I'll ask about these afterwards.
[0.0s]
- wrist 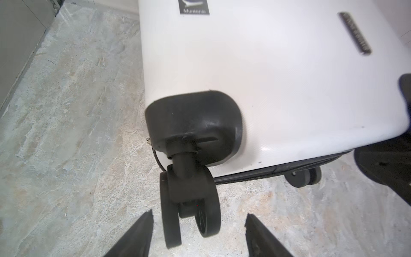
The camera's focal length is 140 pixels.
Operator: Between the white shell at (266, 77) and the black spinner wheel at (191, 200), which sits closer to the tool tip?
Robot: the black spinner wheel
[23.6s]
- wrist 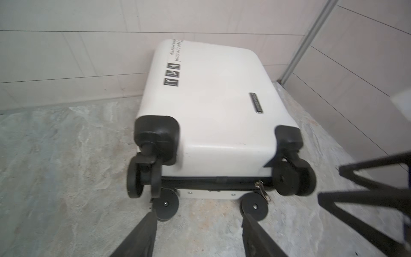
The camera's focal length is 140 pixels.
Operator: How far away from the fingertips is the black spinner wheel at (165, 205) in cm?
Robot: approximately 24.5cm
